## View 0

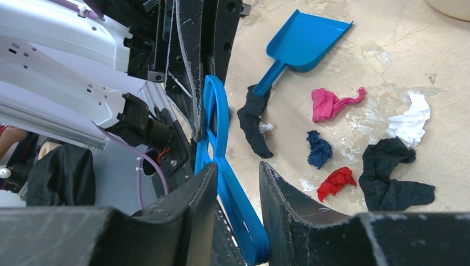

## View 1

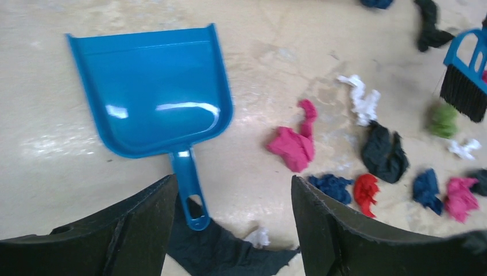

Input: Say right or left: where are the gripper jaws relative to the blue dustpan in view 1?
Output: right
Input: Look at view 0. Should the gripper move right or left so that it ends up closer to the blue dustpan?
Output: right
